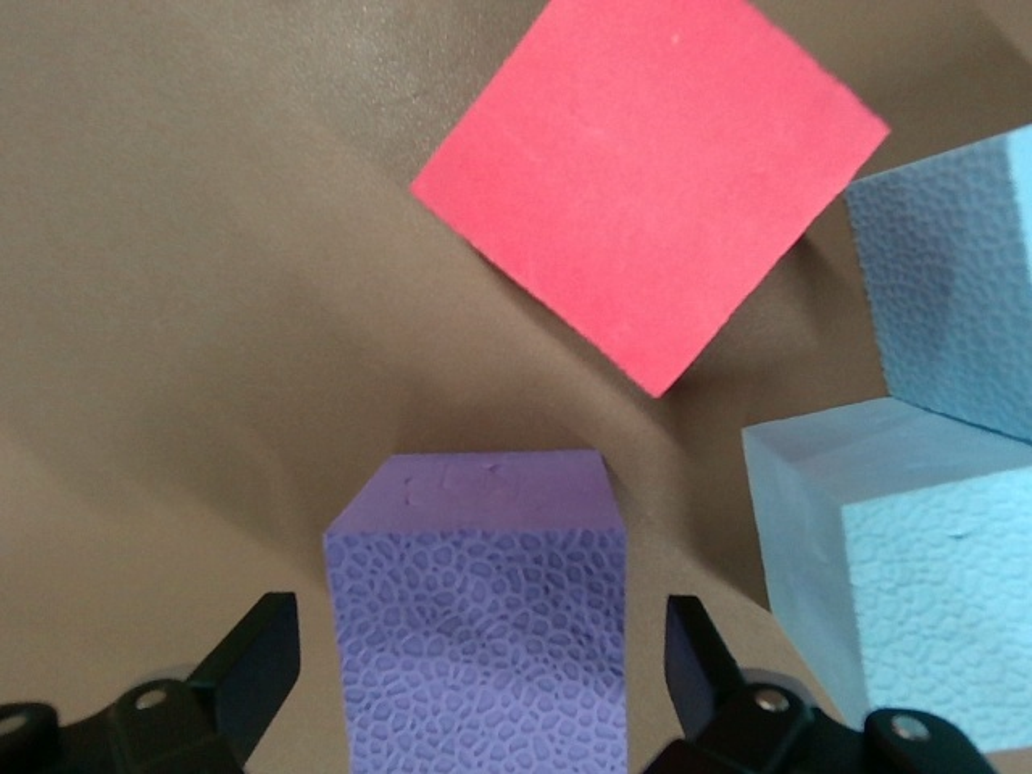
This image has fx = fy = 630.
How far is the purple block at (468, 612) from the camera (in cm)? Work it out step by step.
Real size ≈ 5.8 cm
Endpoints: (336, 613), (623, 611)
Size in pixels = √((623 − 336)² + (613 − 611)²) = 287 px
Depth = focal length × real size ÷ size in pixels = 630 × 5.8 ÷ 287 = 12.7 cm
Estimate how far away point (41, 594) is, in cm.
19.4
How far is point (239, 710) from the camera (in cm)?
12.0
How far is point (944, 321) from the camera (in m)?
0.14
